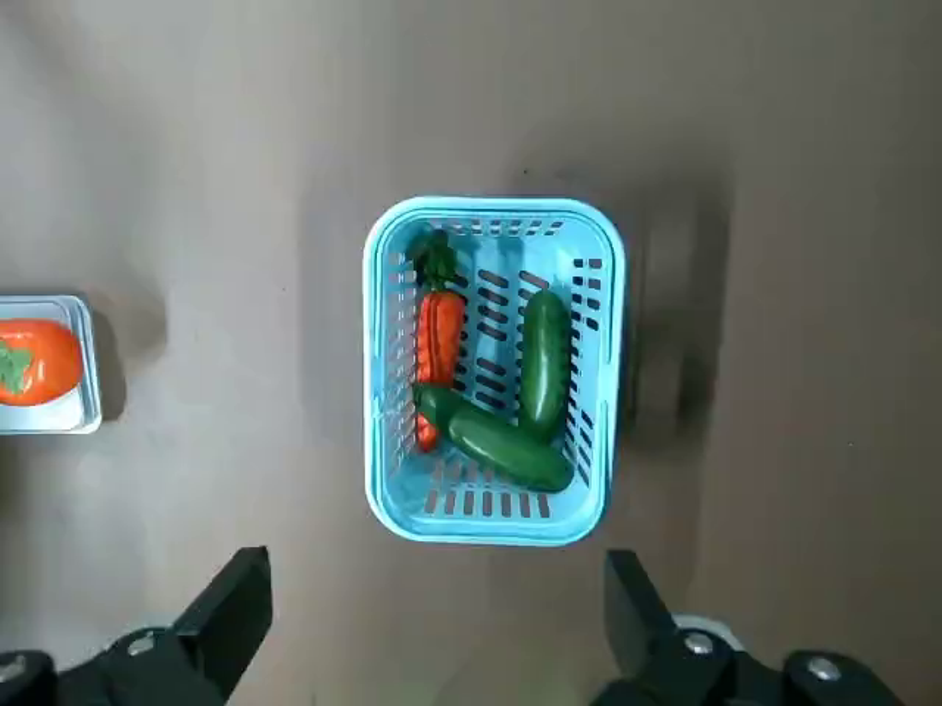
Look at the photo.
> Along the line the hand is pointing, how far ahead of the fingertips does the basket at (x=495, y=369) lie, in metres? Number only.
0.441
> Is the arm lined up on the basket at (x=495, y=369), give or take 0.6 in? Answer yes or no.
no
